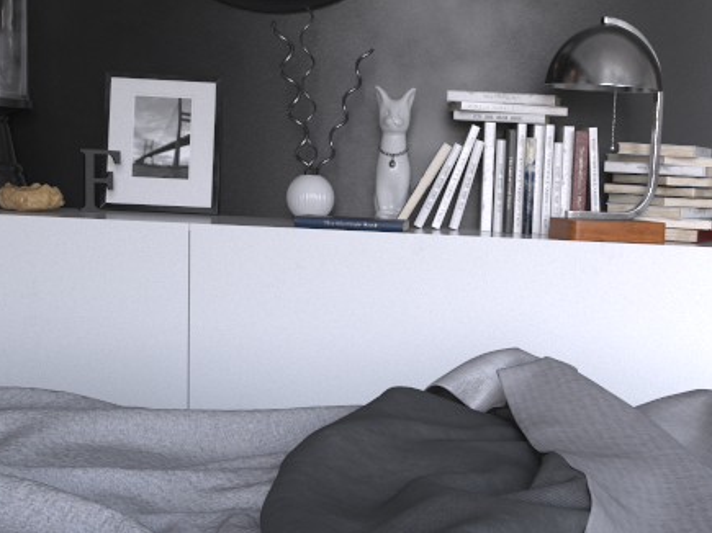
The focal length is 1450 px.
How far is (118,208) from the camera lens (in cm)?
443

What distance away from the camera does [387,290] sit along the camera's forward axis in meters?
3.87

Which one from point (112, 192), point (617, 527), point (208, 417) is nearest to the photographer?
point (617, 527)

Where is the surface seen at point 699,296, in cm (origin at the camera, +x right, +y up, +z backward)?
(92, -8, -384)

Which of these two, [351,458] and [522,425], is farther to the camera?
[522,425]

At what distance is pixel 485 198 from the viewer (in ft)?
13.7

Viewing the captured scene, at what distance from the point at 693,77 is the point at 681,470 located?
2893 millimetres

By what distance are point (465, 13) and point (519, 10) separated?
0.16m

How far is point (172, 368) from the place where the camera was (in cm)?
391

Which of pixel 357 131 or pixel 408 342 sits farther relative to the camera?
pixel 357 131

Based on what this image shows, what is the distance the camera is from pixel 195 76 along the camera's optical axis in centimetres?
448

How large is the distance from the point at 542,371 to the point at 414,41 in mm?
2411

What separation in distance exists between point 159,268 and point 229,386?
35 cm

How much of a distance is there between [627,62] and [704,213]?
639 mm

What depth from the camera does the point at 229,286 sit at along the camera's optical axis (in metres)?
3.89

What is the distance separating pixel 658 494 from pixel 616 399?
1.27 feet

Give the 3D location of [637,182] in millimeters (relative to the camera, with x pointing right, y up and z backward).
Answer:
(813, 247, -4192)

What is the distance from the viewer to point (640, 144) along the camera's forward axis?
4.08 m

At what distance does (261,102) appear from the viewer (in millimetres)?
4508

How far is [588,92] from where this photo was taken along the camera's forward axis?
446 cm

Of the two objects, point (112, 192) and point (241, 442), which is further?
point (112, 192)

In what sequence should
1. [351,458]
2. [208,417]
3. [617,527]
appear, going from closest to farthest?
[617,527]
[351,458]
[208,417]

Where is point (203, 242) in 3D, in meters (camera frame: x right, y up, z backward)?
(-0.39, 0.06, -3.89)
